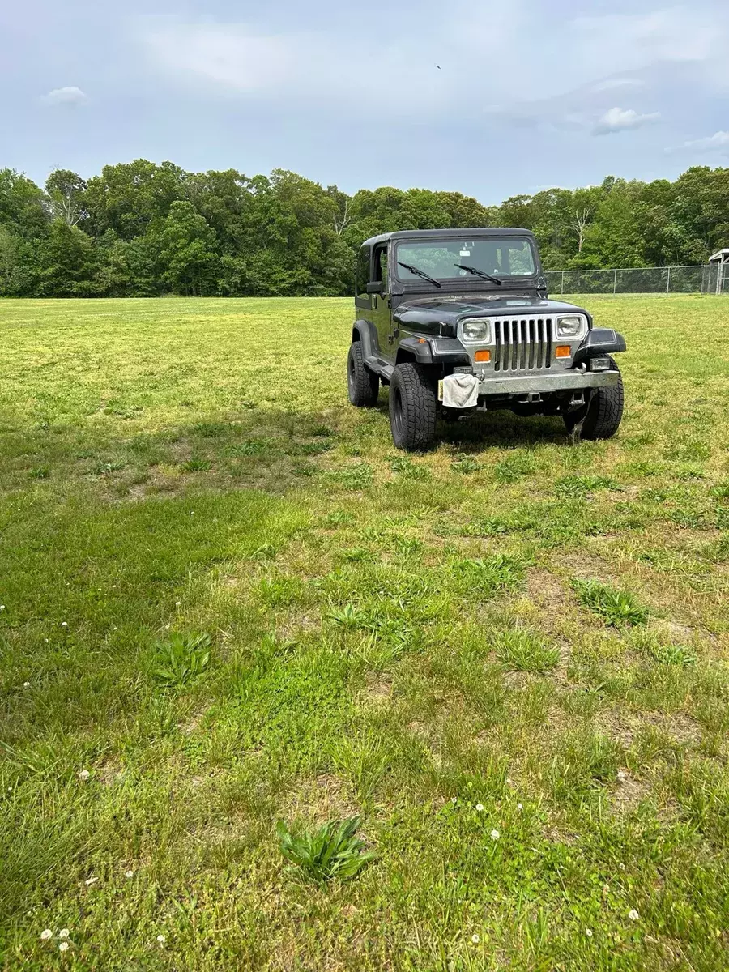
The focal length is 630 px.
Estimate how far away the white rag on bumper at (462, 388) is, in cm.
514.5
